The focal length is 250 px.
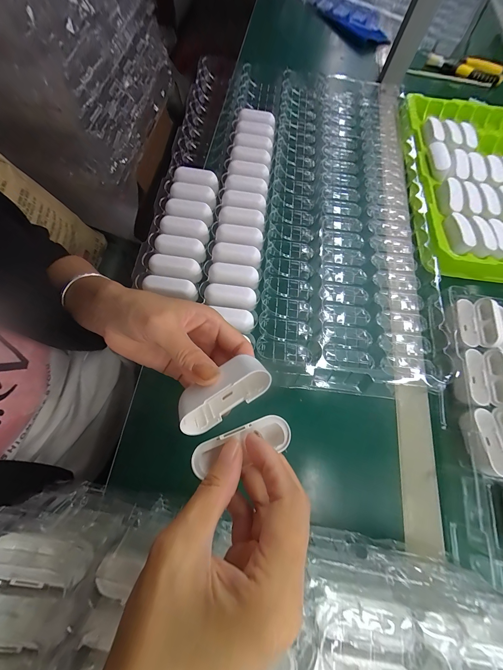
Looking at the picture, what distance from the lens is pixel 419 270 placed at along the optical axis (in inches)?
14.10

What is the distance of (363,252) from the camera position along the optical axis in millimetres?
367

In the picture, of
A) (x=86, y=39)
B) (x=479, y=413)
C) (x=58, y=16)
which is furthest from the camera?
(x=86, y=39)

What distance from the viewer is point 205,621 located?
100 mm

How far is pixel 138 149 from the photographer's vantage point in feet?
2.654

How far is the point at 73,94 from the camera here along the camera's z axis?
1.832 ft

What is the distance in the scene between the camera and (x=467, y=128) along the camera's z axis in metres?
0.448

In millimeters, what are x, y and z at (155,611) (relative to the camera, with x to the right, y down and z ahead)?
(-39, 113, 103)

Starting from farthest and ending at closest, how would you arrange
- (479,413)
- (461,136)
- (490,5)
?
(490,5) > (461,136) > (479,413)

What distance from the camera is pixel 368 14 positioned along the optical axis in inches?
23.46

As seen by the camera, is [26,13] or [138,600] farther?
[26,13]

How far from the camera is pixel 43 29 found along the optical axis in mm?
472

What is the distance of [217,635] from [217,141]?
56.3 cm

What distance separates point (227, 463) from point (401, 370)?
0.836 ft

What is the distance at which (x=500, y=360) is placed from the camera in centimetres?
28.6

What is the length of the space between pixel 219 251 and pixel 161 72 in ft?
3.432

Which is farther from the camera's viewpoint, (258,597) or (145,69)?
(145,69)

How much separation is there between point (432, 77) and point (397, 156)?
328 mm

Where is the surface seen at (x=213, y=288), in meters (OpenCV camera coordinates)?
(-0.045, -0.057, 0.304)

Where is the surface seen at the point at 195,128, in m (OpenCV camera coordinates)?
(-0.095, -0.349, 0.426)

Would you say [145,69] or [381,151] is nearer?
[381,151]

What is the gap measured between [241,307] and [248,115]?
35.2cm

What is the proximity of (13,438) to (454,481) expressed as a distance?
448 mm
